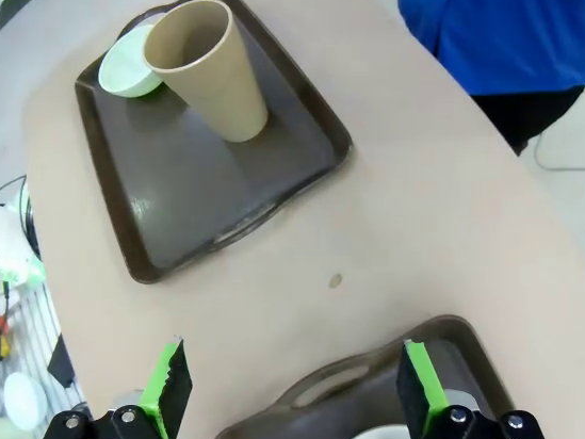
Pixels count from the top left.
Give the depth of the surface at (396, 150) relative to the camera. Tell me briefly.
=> Relative to the camera, the surface at (396, 150) sits at a depth of 40.5 centimeters.
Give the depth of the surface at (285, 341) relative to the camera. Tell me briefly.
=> Relative to the camera, the surface at (285, 341) sits at a depth of 38.0 centimeters.
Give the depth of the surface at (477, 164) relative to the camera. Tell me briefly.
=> Relative to the camera, the surface at (477, 164) sits at a depth of 38.1 centimeters.
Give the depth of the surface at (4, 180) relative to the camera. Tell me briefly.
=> Relative to the camera, the surface at (4, 180) sits at a depth of 177.1 centimeters.
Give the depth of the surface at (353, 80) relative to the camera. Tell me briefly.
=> Relative to the camera, the surface at (353, 80) sits at a depth of 43.9 centimeters.
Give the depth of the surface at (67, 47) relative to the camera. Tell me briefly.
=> Relative to the camera, the surface at (67, 47) sits at a depth of 195.0 centimeters.
